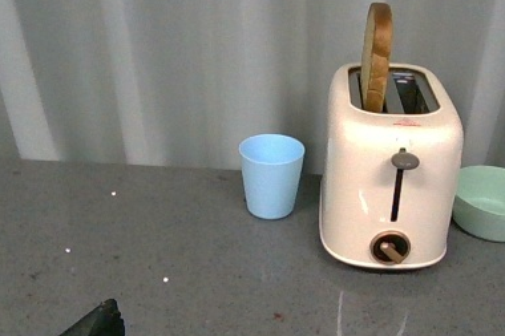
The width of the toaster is 0.127 m.
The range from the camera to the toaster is 0.470 m.
